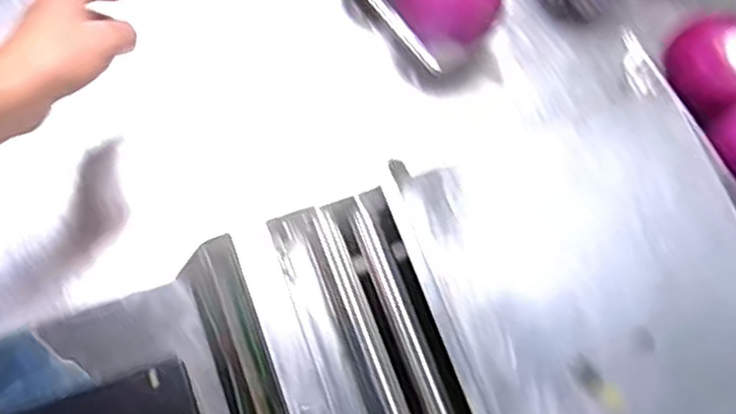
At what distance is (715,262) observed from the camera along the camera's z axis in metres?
0.475

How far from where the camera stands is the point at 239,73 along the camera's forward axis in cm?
62.3

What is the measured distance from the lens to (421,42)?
58.2cm

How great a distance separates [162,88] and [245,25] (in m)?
0.089

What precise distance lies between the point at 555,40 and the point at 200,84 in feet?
0.976

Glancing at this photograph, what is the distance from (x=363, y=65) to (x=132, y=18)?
198 mm

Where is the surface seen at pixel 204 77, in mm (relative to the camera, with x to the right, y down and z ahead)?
(-141, -110, 622)

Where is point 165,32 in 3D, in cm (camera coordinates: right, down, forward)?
(-17.4, -14.9, 62.2)

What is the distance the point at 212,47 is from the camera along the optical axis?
2.051ft

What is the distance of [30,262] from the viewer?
0.547 meters

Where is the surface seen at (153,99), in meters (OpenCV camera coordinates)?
(-0.181, -0.090, 0.613)

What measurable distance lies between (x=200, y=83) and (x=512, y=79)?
0.257m

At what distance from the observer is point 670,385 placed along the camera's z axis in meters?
0.425

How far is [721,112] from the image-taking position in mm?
597

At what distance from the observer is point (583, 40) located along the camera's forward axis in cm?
64.5

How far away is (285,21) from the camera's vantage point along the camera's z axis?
0.636m
